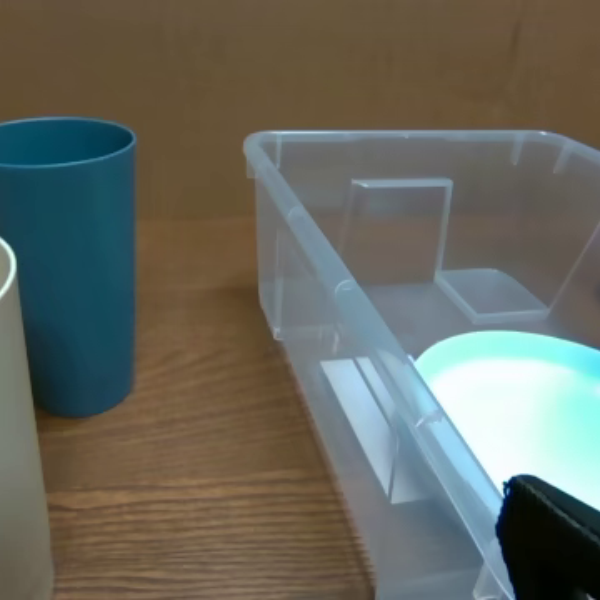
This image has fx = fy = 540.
[INFO] TCP approach distance the container at (442, 234): 37 cm
[INFO] the container at (442, 234) lateral offset from the gripper axis: 17 cm right
